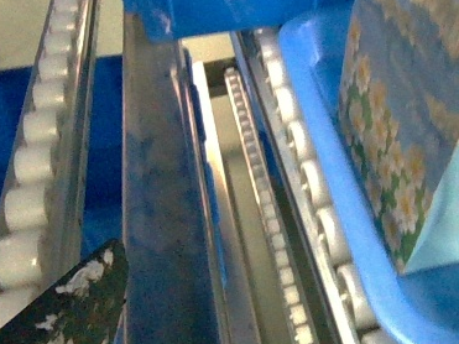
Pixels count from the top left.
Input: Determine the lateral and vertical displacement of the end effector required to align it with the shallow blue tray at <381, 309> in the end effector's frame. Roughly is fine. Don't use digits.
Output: Right: three centimetres, then down: nine centimetres.
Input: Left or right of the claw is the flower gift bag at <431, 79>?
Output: Right.
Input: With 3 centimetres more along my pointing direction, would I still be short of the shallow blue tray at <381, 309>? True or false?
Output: True.
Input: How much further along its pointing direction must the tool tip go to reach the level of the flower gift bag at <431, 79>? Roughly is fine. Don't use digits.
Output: Ten centimetres.
